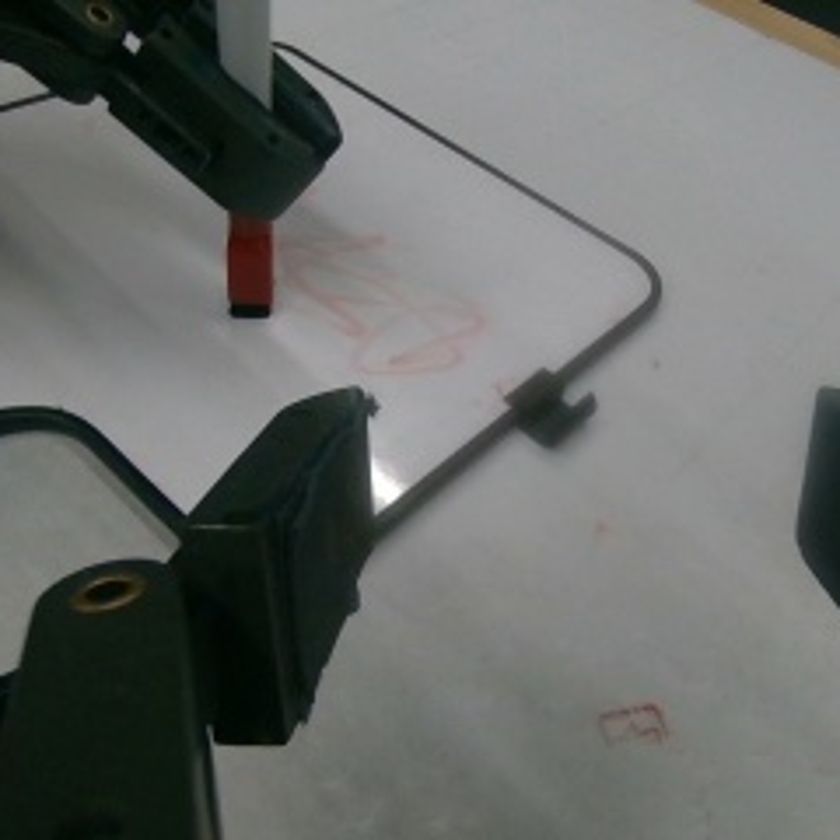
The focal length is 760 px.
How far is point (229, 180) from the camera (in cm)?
16.5
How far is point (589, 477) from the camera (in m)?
0.193
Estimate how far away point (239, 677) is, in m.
0.071
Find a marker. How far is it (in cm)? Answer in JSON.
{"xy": [253, 57], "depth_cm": 15.6}
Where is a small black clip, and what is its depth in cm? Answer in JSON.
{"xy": [551, 418], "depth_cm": 19.9}
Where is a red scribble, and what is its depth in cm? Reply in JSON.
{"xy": [411, 327], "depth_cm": 21.3}
